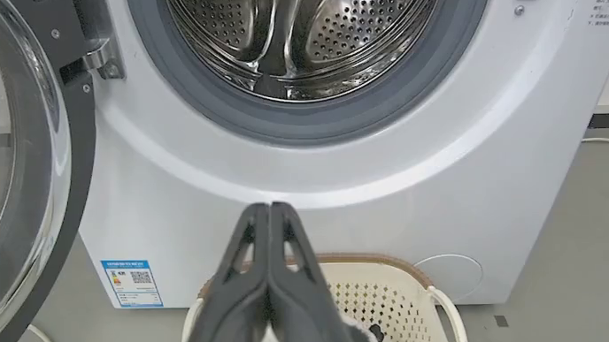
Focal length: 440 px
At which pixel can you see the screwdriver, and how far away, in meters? No screwdriver visible.
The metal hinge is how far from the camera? 0.404 meters.
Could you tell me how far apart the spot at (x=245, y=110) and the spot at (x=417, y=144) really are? 0.199 meters.
